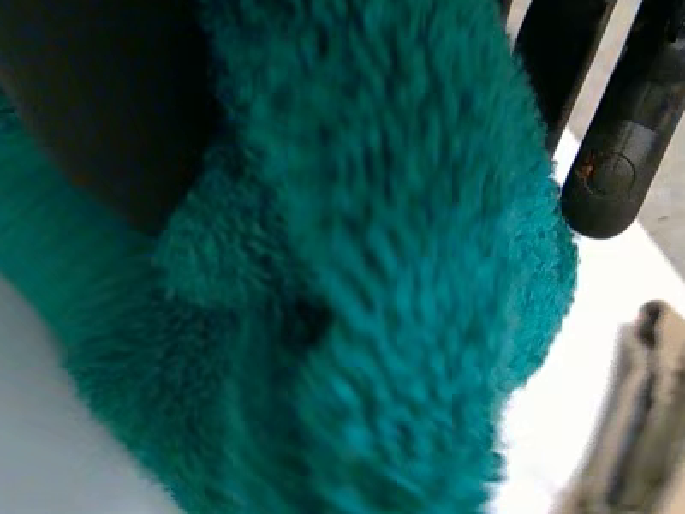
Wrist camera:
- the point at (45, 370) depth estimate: 12.2 centimetres
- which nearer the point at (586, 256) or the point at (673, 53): the point at (673, 53)
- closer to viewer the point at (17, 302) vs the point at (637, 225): the point at (17, 302)
